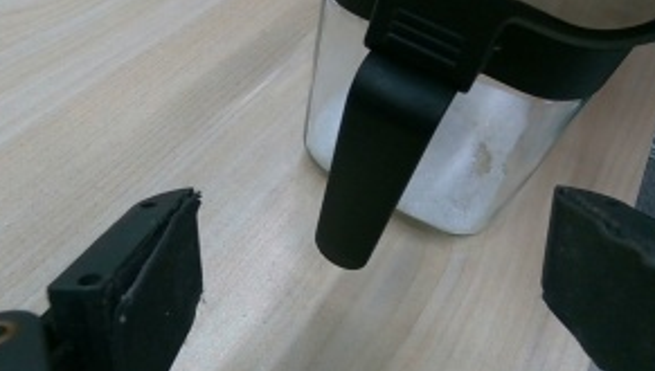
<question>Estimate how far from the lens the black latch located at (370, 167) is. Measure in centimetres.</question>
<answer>Estimated at 10.2 cm.</answer>
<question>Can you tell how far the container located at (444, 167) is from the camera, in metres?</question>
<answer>Roughly 0.135 m.</answer>
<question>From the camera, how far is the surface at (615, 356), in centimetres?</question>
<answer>Its depth is about 7.5 cm.</answer>
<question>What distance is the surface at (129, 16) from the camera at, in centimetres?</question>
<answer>Roughly 20.5 cm from the viewpoint.</answer>
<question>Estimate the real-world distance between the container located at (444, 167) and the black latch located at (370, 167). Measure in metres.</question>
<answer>Around 0.040 m, point to point.</answer>
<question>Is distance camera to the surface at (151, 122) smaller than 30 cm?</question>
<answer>yes</answer>
